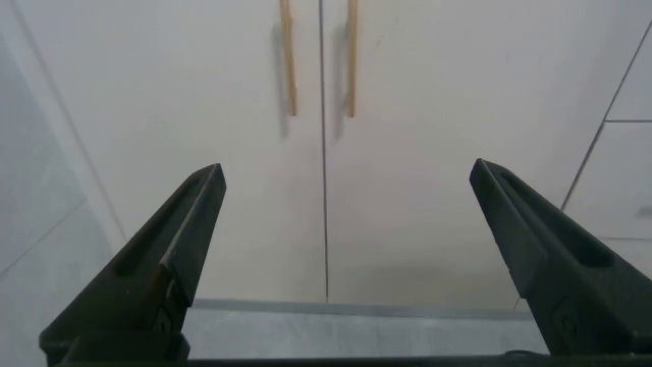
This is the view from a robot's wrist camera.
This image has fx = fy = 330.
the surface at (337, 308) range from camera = 0.775 m.
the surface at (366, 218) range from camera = 0.568 m.
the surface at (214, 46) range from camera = 0.411 m.
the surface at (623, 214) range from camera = 0.553 m.
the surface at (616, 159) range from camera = 0.496 m.
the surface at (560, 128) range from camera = 0.470 m.
